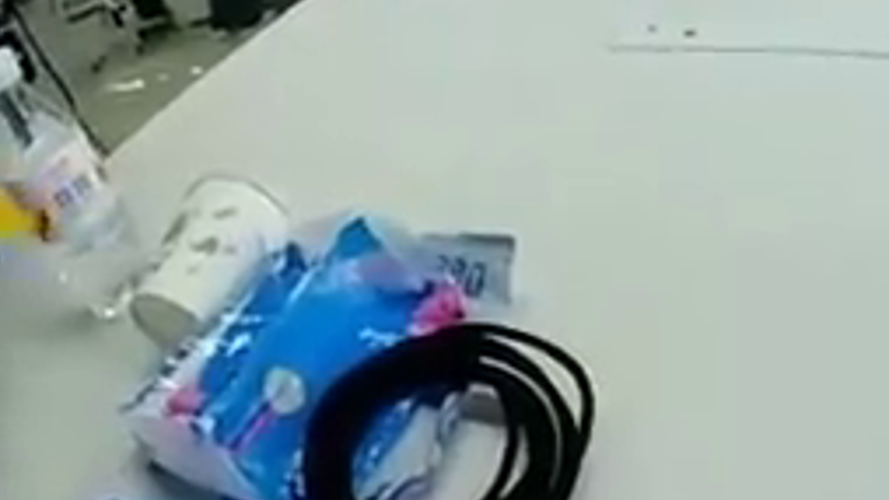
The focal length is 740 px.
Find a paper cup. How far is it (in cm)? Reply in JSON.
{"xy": [225, 232], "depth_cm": 37.0}
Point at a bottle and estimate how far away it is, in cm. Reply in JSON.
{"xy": [47, 159], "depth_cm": 38.6}
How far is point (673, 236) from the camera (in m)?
0.336
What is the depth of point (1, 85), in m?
0.368
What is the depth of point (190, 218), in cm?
37.7
